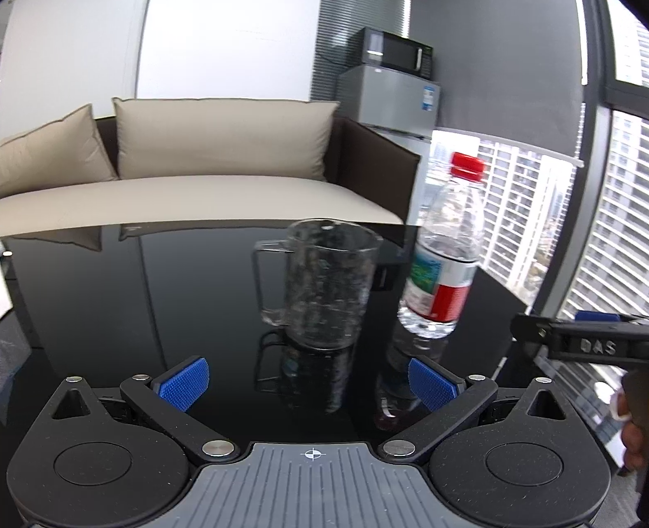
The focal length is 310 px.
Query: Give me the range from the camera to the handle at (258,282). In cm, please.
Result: approx. 41.3 centimetres
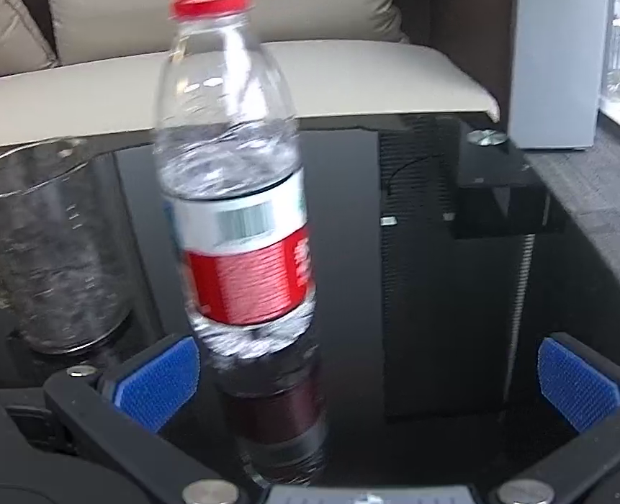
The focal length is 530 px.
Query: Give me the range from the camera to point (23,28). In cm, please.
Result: approx. 133.8 centimetres
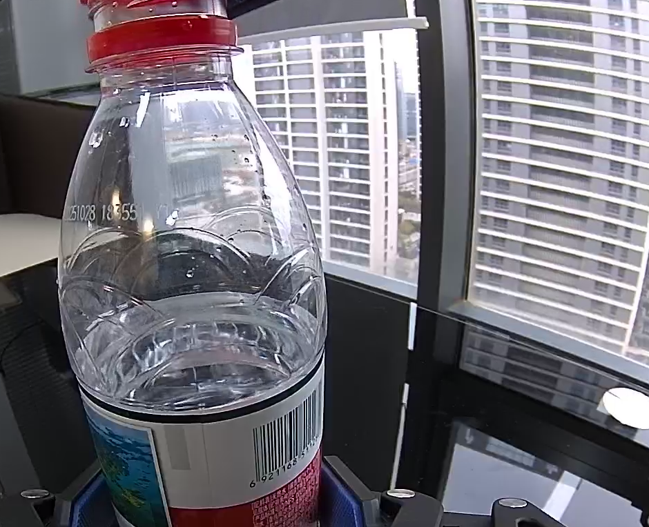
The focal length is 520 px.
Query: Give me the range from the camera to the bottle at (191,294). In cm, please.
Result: approx. 9.6 centimetres
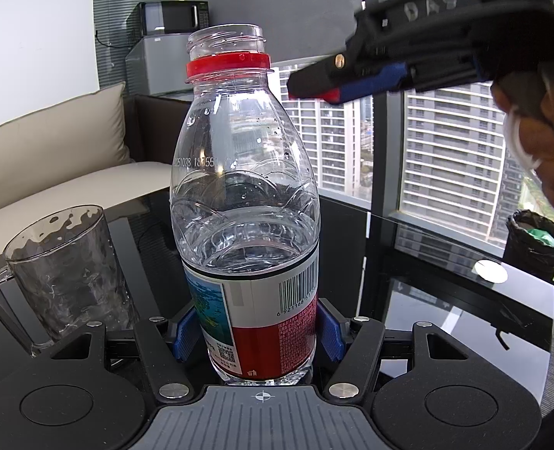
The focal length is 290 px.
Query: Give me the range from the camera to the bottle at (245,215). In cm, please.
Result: approx. 9.9 centimetres
